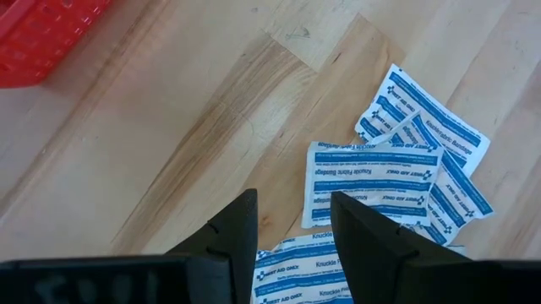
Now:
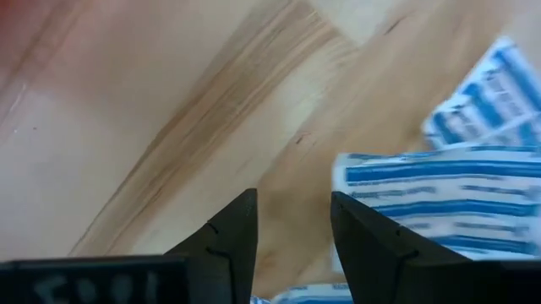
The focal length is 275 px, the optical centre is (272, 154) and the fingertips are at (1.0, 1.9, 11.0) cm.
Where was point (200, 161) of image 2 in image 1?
[215, 152]
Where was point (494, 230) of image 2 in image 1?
[406, 200]
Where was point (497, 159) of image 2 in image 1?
[407, 152]
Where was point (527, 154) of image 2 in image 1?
[426, 150]
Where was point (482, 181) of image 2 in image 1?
[399, 167]
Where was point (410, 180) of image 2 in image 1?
[355, 164]
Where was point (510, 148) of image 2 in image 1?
[414, 145]
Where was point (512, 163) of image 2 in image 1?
[417, 155]
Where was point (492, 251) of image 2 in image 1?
[404, 215]
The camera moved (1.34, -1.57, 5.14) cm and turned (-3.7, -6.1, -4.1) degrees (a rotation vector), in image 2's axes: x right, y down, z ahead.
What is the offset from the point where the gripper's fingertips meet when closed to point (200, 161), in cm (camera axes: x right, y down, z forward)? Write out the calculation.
Match in image 1: (215, 152)
Lens distortion: small
Corrected for the turn = (215, 152) rotated by (3.7, 6.1, 4.1) degrees = (246, 131)
Parallax in x = 246 - 200 = 46 px
Pixels from centre = 246 - 272 = -26 px
Depth = (focal length * move right - pixels from centre * move ahead) / parallax = (275 * 1.34 - (-26) * 5.14) / 46 = (368.5 - (-133.64)) / 46 = 502.14 / 46 = 10.9 cm
Right of the camera = (x - centre x) * depth / focal length = (200 - 272) * 10.9 / 275 = -2.9 cm
Down from the camera = (y - centre y) * depth / focal length = (161 - 154) * 10.9 / 275 = 0.3 cm
From the fingertips = (right, down, depth) - fingertips = (-2.9, 0.3, 10.9) - (1.0, 1.9, 11.0) = (-3.9, -1.6, -0.1) cm
Between the fingers? maybe
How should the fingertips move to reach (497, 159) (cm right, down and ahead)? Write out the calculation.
Match in image 1: (407, 152)
Lens distortion: small
Corrected for the turn = (407, 152) rotated by (3.7, 6.1, 4.1) degrees = (446, 145)
Parallax in x = 446 - 497 = -51 px
Pixels from centre = 446 - 272 = 174 px
Depth = (focal length * move right - pixels from centre * move ahead) / parallax = (275 * 1.34 - 174 * 5.14) / (-51) = (368.5 - 894.36) / (-51) = -525.86 / (-51) = 10.3 cm
Right of the camera = (x - centre x) * depth / focal length = (497 - 272) * 10.3 / 275 = 8.4 cm
Down from the camera = (y - centre y) * depth / focal length = (159 - 154) * 10.3 / 275 = 0.2 cm
From the fingertips = (right, down, depth) - fingertips = (8.4, 0.2, 10.3) - (1.0, 1.9, 11.0) = (7.4, -1.7, -0.7) cm
Between the fingers? no
